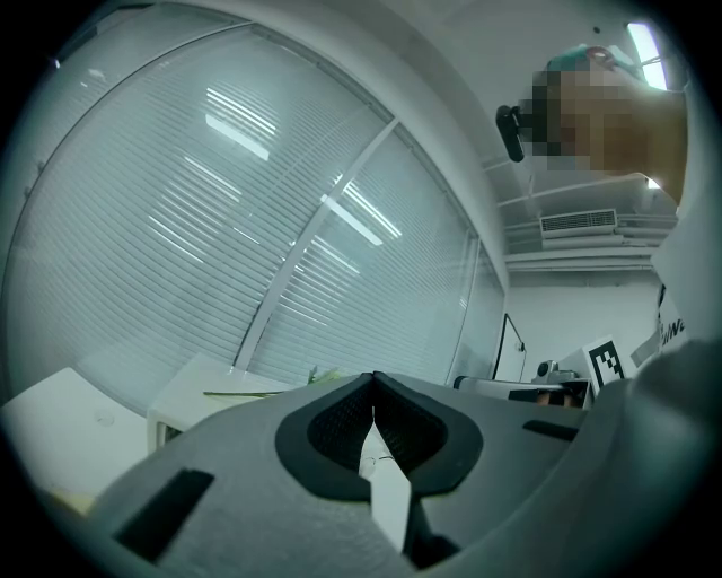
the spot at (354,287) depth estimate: 59.1 centimeters
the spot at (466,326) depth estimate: 107.9 centimeters
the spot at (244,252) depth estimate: 39.9 centimeters
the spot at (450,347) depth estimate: 95.5 centimeters
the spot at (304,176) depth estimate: 48.6 centimeters
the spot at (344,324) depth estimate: 56.7 centimeters
